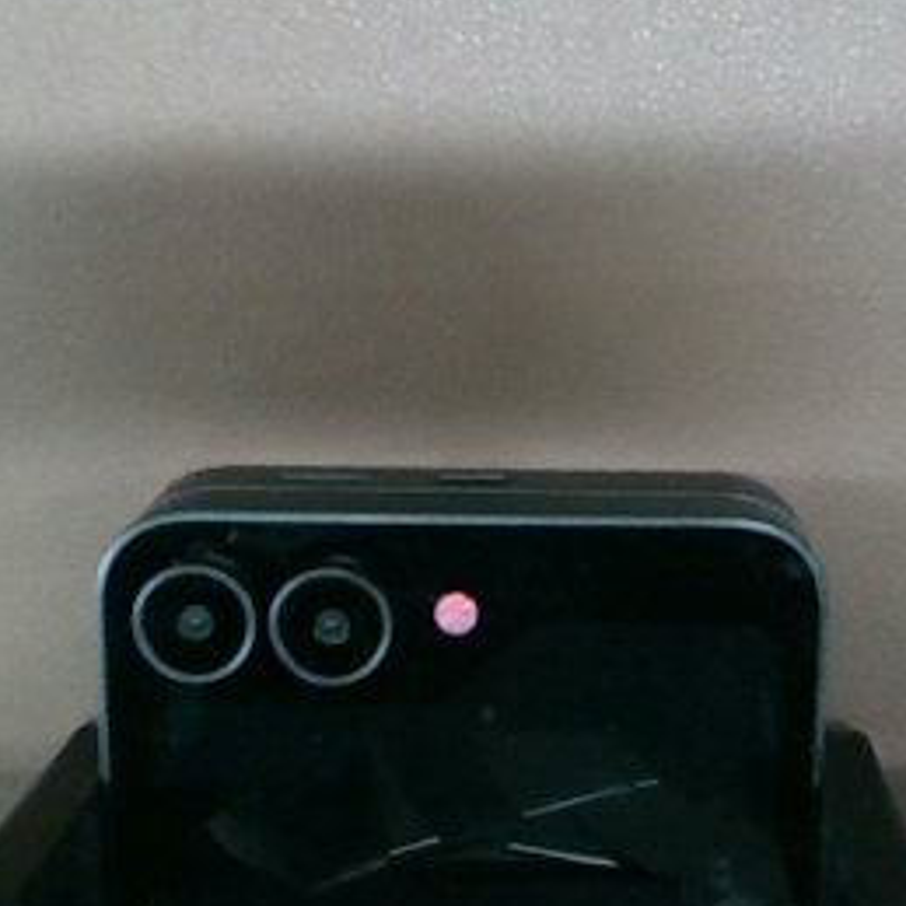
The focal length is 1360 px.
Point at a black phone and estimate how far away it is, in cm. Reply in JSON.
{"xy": [463, 743], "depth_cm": 13.2}
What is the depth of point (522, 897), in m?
0.133
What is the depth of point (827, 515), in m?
0.145
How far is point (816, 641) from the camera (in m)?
0.132
